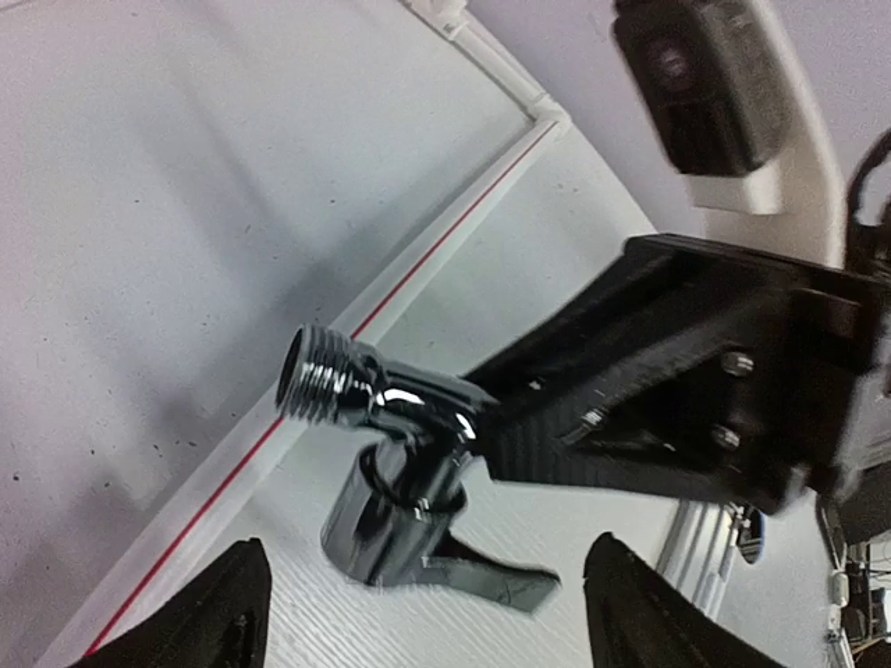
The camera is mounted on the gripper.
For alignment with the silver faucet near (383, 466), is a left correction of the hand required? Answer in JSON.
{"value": true}

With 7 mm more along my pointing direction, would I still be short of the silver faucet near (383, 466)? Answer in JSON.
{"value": true}

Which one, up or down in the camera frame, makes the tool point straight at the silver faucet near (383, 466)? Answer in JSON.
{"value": "up"}

